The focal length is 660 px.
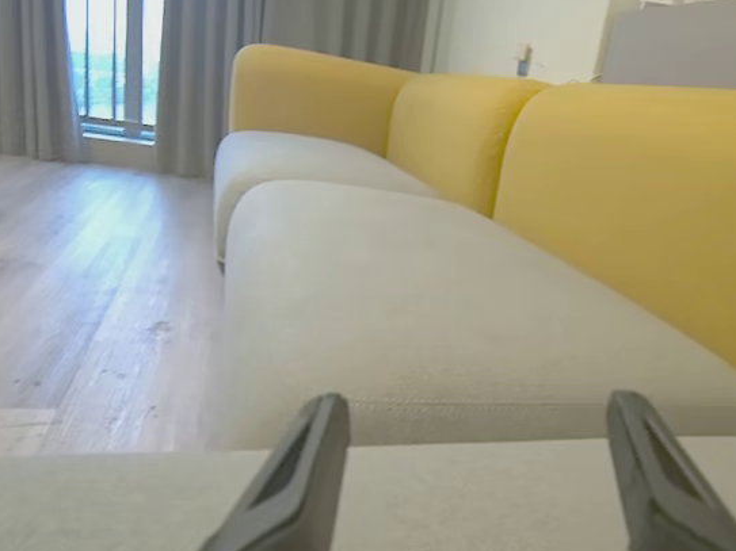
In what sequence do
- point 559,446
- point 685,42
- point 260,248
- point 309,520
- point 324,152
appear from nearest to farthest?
point 309,520
point 559,446
point 260,248
point 685,42
point 324,152

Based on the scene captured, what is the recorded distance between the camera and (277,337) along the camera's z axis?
26.53 inches

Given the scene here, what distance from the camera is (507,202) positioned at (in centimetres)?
158.8

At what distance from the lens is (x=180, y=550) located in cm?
28.3

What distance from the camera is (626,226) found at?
1081 millimetres

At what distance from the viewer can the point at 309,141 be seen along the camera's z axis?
7.871 feet

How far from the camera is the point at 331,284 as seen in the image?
30.53 inches

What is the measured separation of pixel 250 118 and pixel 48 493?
8.275 ft

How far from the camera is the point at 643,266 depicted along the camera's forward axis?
40.01 inches

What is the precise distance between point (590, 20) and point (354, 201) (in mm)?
1055

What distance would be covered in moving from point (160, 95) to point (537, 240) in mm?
2570

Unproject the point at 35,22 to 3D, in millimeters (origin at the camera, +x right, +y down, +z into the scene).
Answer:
(-1439, -1101, 3290)

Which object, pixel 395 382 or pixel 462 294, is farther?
pixel 462 294

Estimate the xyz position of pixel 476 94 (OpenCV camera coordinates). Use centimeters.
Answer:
(30.0, -49.3, 185.8)

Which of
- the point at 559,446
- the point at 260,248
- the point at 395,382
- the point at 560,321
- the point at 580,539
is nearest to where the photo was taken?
the point at 580,539

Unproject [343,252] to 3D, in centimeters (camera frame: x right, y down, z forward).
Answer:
(-2.9, -2.9, 89.9)

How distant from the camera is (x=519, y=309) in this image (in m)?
0.744

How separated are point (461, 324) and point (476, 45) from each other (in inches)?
92.83

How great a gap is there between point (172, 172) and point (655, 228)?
2.934 metres

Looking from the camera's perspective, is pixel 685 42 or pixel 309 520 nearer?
pixel 309 520

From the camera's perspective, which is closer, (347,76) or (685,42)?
(685,42)

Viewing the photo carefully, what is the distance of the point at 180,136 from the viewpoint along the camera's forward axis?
3.519 m

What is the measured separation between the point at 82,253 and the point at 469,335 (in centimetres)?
162.5
